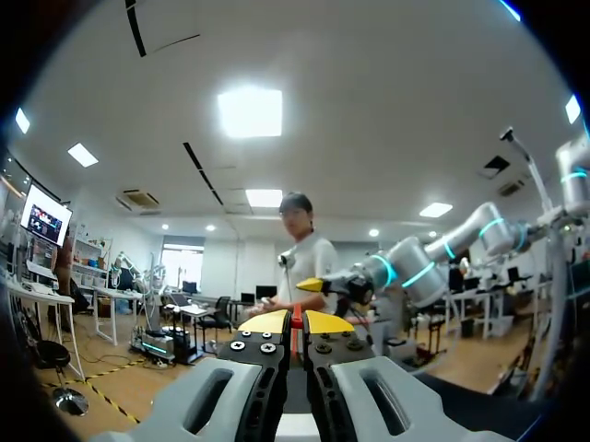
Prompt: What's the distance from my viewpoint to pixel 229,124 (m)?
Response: 1.599 metres

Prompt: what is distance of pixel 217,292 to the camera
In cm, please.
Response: 461.9 centimetres

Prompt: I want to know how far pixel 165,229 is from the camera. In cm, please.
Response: 445.3 centimetres

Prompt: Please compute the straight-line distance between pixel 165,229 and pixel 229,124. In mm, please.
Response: 4268 millimetres

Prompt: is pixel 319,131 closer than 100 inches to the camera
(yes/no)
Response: yes

